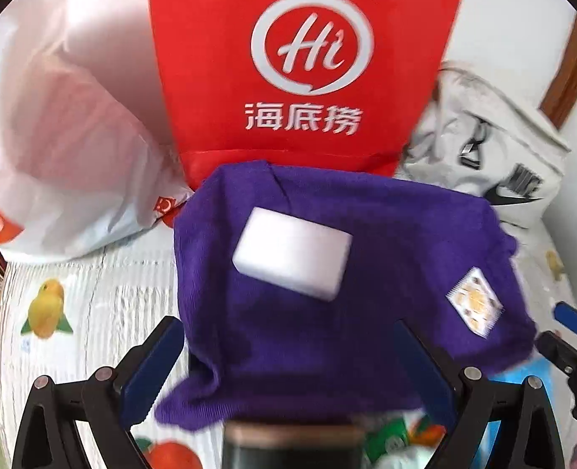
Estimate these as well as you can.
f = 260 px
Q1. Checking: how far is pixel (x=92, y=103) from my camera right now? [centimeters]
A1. Close to 12.9cm.

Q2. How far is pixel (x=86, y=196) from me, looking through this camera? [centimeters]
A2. It's roughly 14.9cm from the lens.

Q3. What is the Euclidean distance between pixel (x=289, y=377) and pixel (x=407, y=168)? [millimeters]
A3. My estimate is 292mm.

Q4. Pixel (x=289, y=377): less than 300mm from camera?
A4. yes

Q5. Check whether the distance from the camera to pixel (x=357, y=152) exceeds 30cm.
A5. no

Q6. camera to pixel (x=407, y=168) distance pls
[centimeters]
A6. 31.4cm or so.

